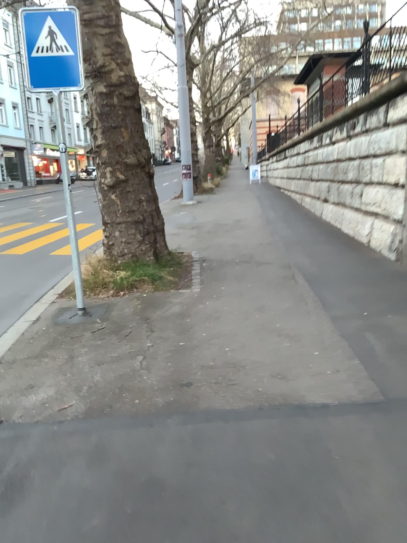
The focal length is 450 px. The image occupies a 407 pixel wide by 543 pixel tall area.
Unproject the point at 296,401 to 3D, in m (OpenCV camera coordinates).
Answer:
(0.58, 0.84, 2.79)

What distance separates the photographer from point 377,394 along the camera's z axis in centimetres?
277

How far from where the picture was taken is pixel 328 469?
216 cm

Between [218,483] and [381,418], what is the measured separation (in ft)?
3.39

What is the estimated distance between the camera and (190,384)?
3.14 meters

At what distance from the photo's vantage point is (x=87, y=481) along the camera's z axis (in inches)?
87.0

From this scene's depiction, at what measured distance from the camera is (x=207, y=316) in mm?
4477

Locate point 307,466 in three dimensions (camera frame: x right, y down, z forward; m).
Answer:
(0.51, 0.97, 2.18)

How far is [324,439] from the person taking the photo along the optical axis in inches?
93.8

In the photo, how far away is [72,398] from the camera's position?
307 cm

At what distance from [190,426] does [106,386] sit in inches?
33.4

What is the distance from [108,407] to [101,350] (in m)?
0.96

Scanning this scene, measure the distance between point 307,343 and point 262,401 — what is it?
0.94 meters

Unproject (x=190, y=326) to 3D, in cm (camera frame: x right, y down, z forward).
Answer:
(-11, 57, 423)

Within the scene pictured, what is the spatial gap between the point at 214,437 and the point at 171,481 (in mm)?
403

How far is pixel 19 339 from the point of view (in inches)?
166

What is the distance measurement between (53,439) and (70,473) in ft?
1.27

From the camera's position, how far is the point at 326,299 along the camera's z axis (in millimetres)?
4586
